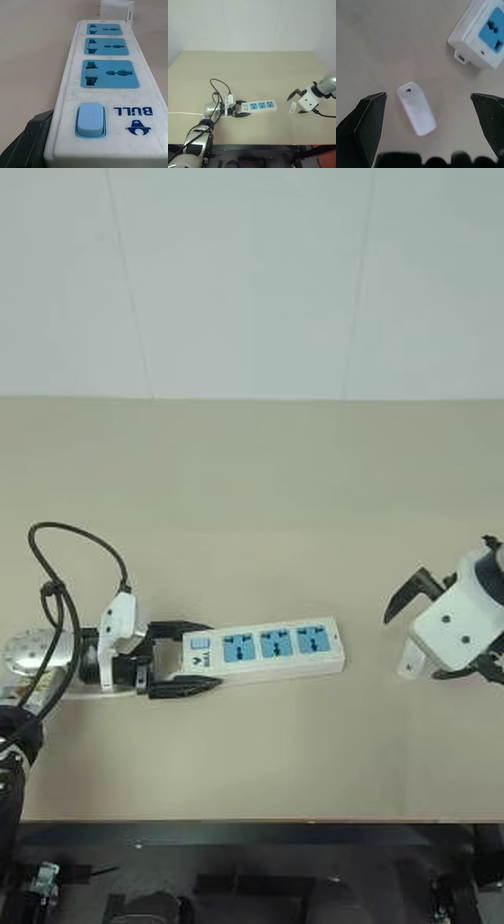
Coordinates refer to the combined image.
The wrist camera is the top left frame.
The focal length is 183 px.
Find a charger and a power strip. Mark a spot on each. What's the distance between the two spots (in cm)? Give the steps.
Charger: pixel (117, 9), depth ~ 25.0 cm
Power strip: pixel (111, 96), depth ~ 9.3 cm
Difference in the image plane ~ 12.8 cm
Depth difference = 25.0 - 9.3 = 15.7 cm
Total distance = sqrt(difference in the image plane**2 + depth difference**2) = sqrt(12.8**2 + 15.7**2) = 20.3 cm
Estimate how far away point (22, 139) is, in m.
0.068
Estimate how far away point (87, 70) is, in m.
0.115
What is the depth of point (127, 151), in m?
0.068
